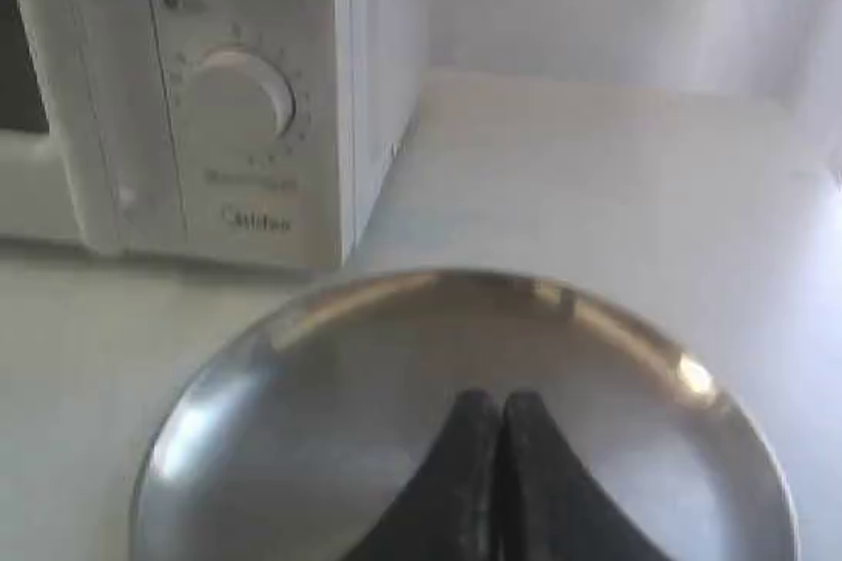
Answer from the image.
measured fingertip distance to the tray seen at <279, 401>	9.6 inches
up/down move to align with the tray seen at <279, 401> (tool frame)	4.4 inches down
